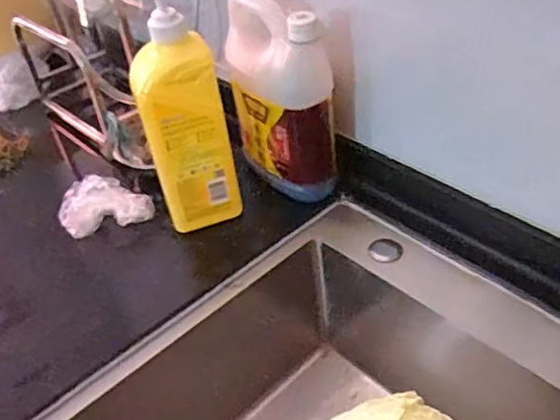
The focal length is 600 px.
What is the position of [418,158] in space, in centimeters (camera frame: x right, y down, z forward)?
(17.5, -6.5, 75.5)

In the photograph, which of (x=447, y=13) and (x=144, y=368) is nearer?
(x=144, y=368)

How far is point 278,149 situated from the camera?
2.327 ft

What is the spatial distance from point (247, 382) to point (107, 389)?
0.191 m

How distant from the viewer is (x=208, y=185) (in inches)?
27.11

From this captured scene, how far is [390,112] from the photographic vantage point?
2.429 feet

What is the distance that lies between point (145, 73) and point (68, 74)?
48.4 cm

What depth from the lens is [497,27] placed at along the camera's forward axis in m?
0.707

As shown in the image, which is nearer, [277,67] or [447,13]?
[277,67]

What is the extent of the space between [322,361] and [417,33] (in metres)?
0.432

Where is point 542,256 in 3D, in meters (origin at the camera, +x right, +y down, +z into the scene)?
(0.289, 0.051, 0.648)

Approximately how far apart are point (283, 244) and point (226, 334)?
12.2 cm

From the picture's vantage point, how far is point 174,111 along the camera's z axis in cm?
62.2

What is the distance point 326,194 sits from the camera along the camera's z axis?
0.731 meters

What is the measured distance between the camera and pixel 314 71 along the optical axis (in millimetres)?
637

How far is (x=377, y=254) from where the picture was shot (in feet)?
2.212

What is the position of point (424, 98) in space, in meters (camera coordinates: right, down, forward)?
(0.178, -0.137, 0.740)

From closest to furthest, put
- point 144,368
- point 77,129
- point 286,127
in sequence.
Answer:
point 144,368 → point 286,127 → point 77,129

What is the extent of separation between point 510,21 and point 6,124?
790mm

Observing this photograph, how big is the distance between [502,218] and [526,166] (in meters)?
0.102

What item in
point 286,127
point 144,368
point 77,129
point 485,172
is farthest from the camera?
point 77,129

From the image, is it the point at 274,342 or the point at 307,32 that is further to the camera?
the point at 274,342

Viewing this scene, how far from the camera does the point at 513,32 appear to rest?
2.314 feet
